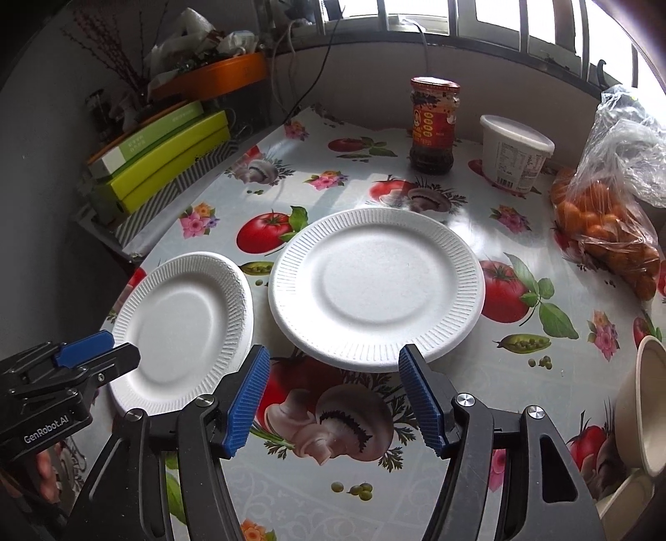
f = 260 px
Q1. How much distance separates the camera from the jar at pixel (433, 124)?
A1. 0.259 metres

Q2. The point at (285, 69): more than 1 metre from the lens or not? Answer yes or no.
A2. no

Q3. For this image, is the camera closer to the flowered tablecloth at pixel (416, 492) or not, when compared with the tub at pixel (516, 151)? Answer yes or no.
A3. yes

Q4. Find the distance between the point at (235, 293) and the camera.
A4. 0.202 metres

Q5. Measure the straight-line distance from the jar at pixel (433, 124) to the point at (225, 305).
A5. 0.315 metres

